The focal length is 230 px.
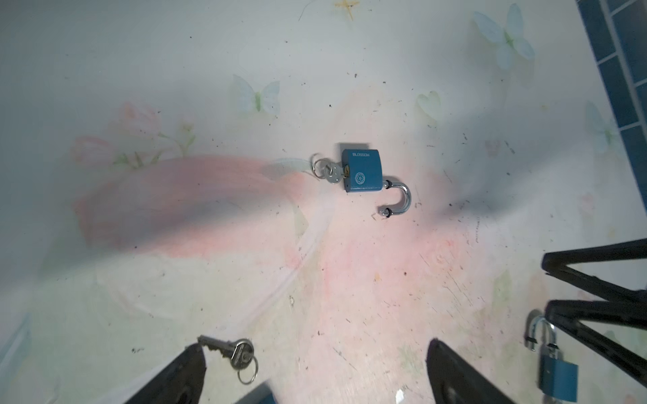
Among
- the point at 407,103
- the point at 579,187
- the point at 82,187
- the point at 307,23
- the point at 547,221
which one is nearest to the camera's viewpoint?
the point at 82,187

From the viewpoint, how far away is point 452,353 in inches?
3.19

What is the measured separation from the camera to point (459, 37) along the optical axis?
289mm

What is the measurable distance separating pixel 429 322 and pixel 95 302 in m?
0.281

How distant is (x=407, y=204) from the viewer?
0.772 feet

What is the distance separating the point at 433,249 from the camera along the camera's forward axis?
0.796 feet

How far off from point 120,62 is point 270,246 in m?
0.175

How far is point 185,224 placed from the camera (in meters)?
0.176

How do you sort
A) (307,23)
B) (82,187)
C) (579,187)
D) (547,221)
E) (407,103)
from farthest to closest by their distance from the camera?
(579,187), (547,221), (407,103), (307,23), (82,187)

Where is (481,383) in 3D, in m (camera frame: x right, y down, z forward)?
(0.050, 0.046, 0.068)

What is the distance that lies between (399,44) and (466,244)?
0.742 ft

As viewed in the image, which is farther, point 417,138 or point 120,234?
point 417,138

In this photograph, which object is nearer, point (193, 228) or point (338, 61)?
point (193, 228)

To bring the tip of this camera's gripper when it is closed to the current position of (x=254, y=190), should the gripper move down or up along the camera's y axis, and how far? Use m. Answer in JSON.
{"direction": "up", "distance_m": 0.075}

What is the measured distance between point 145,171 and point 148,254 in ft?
0.192

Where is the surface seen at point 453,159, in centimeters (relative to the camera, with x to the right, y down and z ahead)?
(16.3, -6.7, 26.4)

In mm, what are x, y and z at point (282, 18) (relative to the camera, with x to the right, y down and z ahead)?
(-31, -182, 218)

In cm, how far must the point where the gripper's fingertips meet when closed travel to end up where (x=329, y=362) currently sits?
12.3

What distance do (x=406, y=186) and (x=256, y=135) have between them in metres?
0.158

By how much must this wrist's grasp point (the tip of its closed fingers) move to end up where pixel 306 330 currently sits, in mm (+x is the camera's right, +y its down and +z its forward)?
(-7, 37, 100)

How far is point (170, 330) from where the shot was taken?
0.166 metres

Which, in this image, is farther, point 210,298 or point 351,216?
point 351,216

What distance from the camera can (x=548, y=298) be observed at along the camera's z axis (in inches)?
11.34

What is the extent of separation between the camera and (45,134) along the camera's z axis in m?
0.156

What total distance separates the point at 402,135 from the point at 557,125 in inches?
10.83

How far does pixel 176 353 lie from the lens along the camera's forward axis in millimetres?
165

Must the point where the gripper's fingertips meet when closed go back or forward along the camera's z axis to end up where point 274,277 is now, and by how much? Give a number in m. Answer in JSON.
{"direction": "forward", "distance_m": 0.097}
